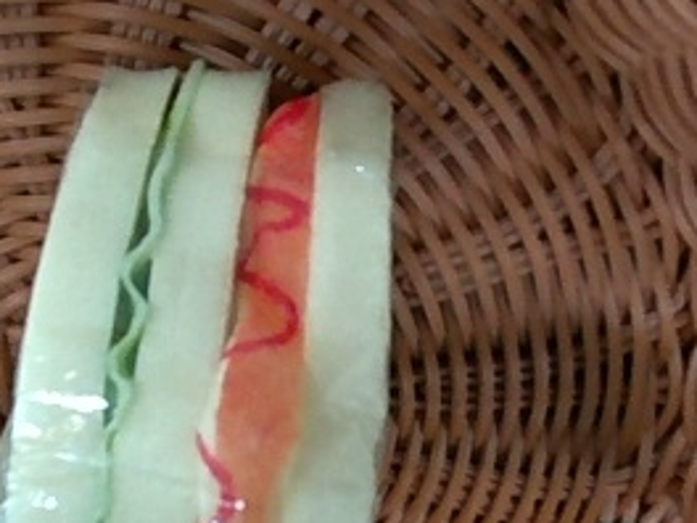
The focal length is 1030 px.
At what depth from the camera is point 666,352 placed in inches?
7.44

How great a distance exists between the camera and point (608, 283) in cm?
18.6

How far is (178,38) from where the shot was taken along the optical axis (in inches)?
7.02

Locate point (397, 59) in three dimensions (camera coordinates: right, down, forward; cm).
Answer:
(0.8, -3.4, 17.3)

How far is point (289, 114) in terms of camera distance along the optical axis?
6.20 inches

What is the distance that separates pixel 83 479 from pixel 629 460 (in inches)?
4.42

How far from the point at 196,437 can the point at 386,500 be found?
0.264 feet

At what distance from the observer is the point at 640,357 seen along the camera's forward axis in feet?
0.62

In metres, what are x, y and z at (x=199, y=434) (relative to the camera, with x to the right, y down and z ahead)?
(-0.019, 0.023, 0.136)

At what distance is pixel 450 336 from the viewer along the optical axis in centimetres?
19.2

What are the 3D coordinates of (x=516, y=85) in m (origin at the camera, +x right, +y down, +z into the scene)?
(0.028, -0.030, 0.171)

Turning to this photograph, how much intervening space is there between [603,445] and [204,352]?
93mm

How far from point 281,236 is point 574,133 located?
0.195 feet

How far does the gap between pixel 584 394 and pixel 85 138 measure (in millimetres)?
103

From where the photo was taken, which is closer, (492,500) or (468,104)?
(468,104)

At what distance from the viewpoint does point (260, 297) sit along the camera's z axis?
0.469 ft

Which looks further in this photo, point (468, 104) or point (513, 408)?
point (513, 408)

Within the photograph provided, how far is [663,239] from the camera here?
180 mm

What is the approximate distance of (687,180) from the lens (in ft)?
0.56

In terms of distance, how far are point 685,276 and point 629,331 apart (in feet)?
0.05
